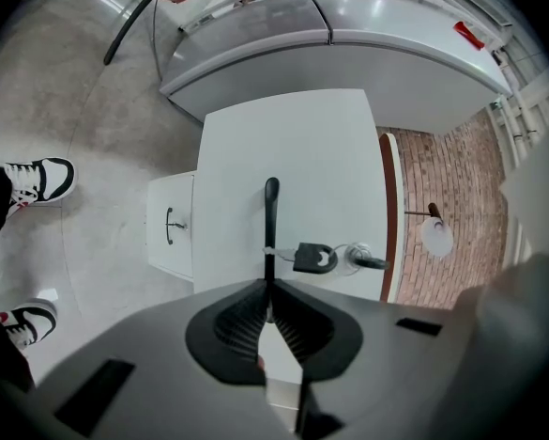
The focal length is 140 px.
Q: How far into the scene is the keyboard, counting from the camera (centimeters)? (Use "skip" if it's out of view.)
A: skip
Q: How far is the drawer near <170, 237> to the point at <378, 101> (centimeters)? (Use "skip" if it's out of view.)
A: 95.9
